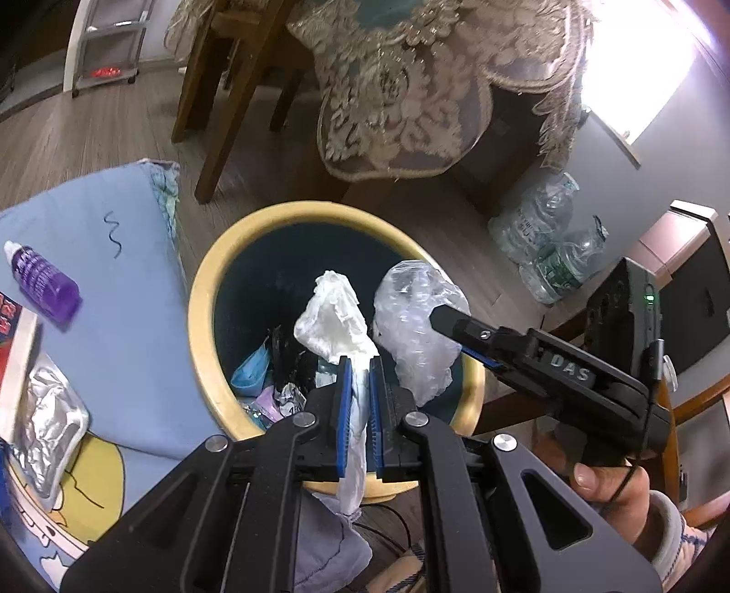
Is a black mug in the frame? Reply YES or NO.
NO.
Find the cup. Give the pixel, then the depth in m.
This photo doesn't show any cup.
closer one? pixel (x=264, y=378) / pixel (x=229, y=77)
Pixel (x=264, y=378).
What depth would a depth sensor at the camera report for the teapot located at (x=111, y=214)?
There isn't a teapot in this view.
